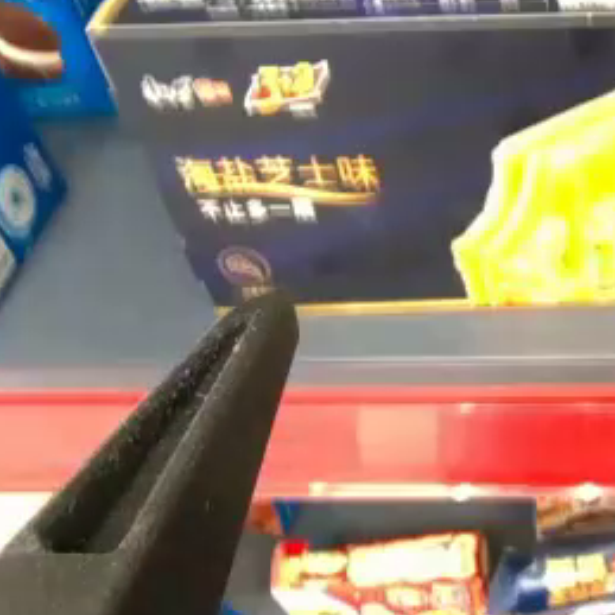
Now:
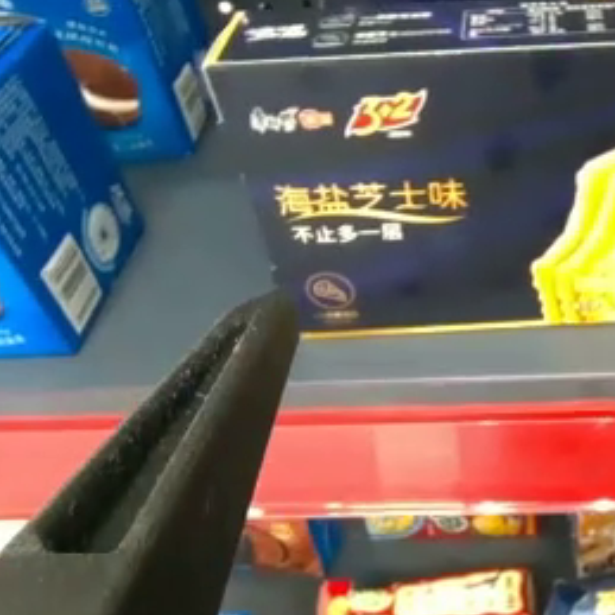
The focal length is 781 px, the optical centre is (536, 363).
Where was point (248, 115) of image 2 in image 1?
[139, 83]
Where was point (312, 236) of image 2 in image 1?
[219, 210]
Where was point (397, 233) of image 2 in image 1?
[309, 209]
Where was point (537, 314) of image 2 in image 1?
[462, 294]
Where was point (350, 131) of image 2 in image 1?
[249, 103]
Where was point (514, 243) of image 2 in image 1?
[431, 222]
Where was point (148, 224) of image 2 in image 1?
[69, 187]
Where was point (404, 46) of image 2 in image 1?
[304, 13]
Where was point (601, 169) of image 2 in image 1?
[518, 148]
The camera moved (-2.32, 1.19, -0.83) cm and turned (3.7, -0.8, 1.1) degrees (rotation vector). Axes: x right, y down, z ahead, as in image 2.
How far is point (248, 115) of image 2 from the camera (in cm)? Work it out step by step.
In image 1: (139, 83)
Lens distortion: small
Corrected for the turn = (139, 83) rotated by (-3.7, 0.8, -1.1) degrees = (156, 148)
Disparity in x = 156 - 248 = -92 px
Pixels from centre = 156 - 536 = -380 px
Depth = (focal length * move right - pixels from centre * move ahead) / disparity = (781 * (-2.32) - (-380) * (-0.83)) / (-92) = (-1811.92 - 315.4) / (-92) = -2127.32 / (-92) = 23.1 cm
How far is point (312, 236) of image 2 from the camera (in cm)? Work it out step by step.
In image 1: (219, 210)
Lens distortion: small
Corrected for the turn = (219, 210) rotated by (-3.7, 0.8, -1.1) degrees = (232, 268)
Disparity in x = 232 - 312 = -80 px
Pixels from centre = 232 - 536 = -304 px
Depth = (focal length * move right - pixels from centre * move ahead) / disparity = (781 * (-2.32) - (-304) * (-0.83)) / (-80) = (-1811.92 - 252.32) / (-80) = -2064.24 / (-80) = 25.8 cm
